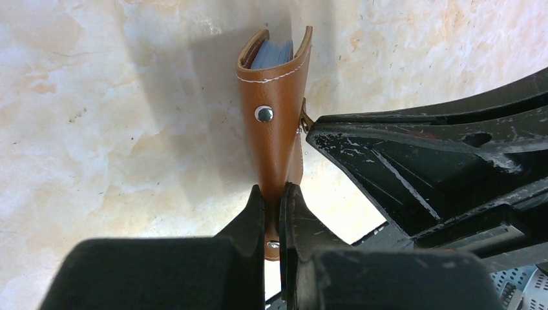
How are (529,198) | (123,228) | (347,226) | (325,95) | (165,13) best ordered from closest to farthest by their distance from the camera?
(529,198)
(165,13)
(123,228)
(325,95)
(347,226)

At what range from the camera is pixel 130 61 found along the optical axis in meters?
0.128

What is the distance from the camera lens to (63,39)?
4.41 inches

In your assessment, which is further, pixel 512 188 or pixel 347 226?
pixel 347 226

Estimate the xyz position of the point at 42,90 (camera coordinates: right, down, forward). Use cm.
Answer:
(-9.8, -2.7, 11.4)

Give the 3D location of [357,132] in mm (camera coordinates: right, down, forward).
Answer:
(40, -11, 141)

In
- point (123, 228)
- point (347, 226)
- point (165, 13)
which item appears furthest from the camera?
point (347, 226)

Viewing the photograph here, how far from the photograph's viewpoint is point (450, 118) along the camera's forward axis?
128 mm

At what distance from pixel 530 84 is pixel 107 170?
197mm

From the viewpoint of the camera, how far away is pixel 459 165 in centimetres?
12.7

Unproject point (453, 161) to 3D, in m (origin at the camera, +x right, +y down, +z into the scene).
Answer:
(0.080, 0.003, 0.127)

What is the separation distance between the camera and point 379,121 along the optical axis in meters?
0.143

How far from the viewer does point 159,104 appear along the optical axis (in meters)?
0.142

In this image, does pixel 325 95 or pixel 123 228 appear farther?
pixel 325 95

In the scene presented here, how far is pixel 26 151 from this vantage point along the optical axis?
11.9 centimetres

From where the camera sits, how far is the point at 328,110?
210 mm

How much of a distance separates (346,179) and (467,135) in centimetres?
14.6

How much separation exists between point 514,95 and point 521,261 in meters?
0.070

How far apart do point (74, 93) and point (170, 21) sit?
0.054 m

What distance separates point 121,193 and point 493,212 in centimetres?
17.7

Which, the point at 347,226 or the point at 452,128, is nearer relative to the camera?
the point at 452,128

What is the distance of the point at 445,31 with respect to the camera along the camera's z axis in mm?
259
